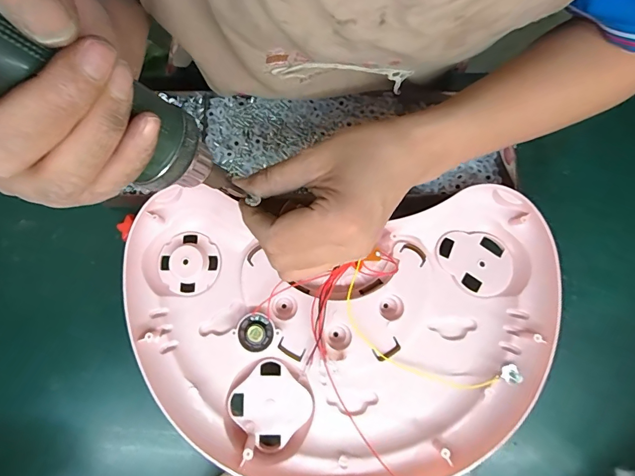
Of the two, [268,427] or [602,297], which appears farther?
[602,297]

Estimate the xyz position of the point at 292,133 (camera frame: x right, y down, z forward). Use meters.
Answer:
(-0.025, -0.098, 0.364)

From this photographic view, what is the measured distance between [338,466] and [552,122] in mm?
299

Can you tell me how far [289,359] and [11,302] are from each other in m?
0.268

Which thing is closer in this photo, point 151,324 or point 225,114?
point 151,324

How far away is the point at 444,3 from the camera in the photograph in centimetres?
20.6

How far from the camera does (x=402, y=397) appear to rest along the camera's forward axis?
34.9cm

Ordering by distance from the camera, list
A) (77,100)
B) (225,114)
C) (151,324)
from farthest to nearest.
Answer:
(225,114) > (151,324) > (77,100)

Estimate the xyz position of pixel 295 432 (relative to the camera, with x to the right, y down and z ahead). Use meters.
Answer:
(-0.020, 0.151, 0.336)

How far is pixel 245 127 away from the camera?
357 mm

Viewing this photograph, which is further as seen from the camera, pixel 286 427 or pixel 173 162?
pixel 286 427

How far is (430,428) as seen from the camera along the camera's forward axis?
340 millimetres

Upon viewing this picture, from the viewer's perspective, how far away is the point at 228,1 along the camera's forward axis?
214 millimetres

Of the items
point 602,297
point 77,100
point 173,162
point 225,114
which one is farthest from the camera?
point 602,297

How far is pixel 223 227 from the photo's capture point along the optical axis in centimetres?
35.2

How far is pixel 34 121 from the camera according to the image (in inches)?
4.56

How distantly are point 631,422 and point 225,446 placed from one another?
363mm

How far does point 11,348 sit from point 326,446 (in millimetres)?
298

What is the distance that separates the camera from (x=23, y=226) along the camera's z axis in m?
0.373

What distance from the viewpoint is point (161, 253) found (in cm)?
34.3

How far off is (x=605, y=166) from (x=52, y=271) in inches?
22.23

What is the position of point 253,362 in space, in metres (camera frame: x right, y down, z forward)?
(-0.055, 0.101, 0.341)

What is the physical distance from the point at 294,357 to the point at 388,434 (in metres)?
0.092
